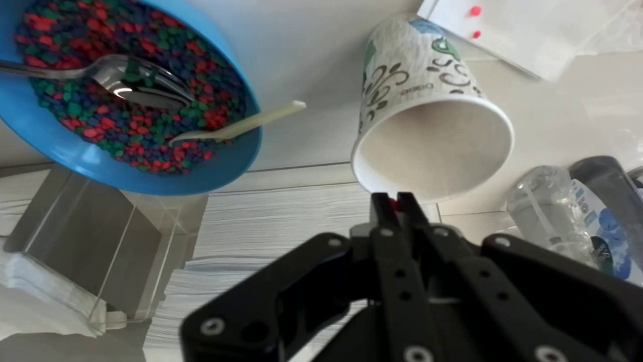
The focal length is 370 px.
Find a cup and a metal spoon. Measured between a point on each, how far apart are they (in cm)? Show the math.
Cup: at (422, 76), depth ≈ 19.6 cm
Metal spoon: at (136, 83), depth ≈ 25.6 cm
Gap in the image plane ≈ 18.3 cm
Depth gap = 25.6 − 19.6 = 6.0 cm
Total distance = √(gap in the image plane² + depth gap²) = √(18.3² + 6.0²) = 19.3 cm
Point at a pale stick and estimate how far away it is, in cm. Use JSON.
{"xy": [261, 120], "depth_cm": 23.3}
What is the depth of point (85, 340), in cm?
44.1
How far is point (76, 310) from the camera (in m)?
0.348
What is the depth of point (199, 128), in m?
0.286
